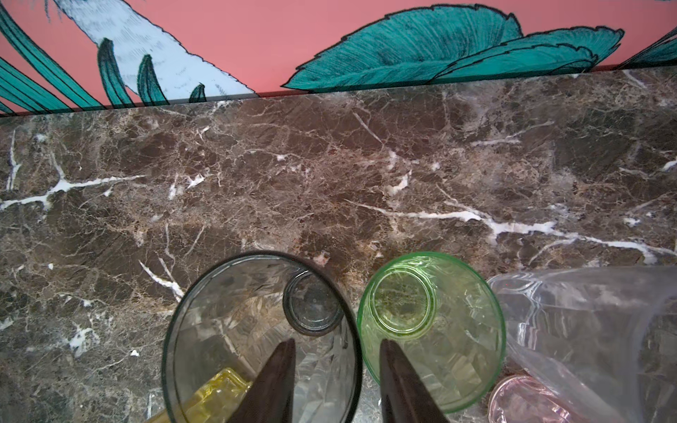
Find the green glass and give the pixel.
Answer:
(439, 330)

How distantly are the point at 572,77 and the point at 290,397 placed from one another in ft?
1.172

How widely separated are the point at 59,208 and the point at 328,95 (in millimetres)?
326

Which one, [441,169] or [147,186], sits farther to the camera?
[147,186]

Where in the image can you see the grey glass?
[219, 330]

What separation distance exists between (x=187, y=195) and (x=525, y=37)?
36.5 centimetres

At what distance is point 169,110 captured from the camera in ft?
0.895

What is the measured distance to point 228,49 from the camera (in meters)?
0.227

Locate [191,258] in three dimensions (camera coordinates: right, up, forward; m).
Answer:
(-0.151, -0.039, 0.249)

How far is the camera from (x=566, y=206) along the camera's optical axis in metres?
0.225

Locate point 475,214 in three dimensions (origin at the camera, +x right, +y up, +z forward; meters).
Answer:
(0.135, 0.004, 0.231)

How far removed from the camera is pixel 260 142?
0.259 meters

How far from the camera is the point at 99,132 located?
0.277 metres

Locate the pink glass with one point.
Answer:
[524, 403]

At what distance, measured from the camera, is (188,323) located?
0.103 meters

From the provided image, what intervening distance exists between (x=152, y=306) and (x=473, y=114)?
379 millimetres

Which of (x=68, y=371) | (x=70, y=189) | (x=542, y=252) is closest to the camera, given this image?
(x=542, y=252)

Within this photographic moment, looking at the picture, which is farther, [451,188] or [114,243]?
[114,243]

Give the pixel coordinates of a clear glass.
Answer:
(604, 322)

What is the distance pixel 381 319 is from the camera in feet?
0.737

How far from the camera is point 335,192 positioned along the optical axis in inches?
9.65
